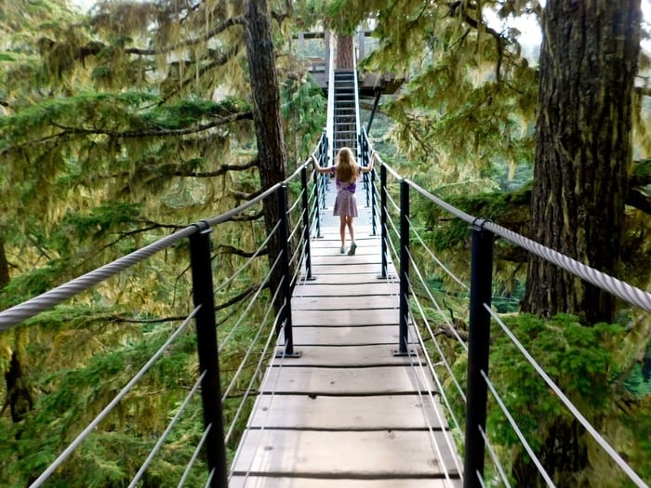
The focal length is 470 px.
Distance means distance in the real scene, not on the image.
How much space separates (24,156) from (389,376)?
3.71 metres

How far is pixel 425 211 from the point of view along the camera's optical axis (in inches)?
144

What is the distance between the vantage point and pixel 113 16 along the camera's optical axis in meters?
4.59

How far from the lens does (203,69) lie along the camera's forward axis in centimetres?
542

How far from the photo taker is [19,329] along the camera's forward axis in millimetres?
3309

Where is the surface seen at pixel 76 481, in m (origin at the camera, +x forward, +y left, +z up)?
(3.07, 1.62, -1.55)

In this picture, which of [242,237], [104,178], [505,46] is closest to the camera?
[505,46]

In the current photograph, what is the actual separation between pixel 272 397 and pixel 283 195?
126cm

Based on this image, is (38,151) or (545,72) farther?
(38,151)

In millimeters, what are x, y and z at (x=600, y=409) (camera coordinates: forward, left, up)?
(1668, -969, -584)

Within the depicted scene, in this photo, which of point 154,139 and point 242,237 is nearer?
point 154,139

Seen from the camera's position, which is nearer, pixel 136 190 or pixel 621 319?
pixel 621 319

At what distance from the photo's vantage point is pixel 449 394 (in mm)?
3059

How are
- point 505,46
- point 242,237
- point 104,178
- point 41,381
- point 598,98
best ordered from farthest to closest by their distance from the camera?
point 242,237 > point 104,178 > point 505,46 > point 41,381 > point 598,98

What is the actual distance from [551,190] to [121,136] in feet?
12.7

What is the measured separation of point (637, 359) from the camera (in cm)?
178

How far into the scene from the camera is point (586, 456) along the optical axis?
2273 millimetres

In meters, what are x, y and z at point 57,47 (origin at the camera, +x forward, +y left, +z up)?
(4.61, 2.61, 1.91)

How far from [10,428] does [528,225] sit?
3.73 meters

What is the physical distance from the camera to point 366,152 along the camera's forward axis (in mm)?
8820

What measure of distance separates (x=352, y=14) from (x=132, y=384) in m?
3.70

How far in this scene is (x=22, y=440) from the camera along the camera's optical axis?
3029 mm

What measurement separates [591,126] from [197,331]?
2.23m
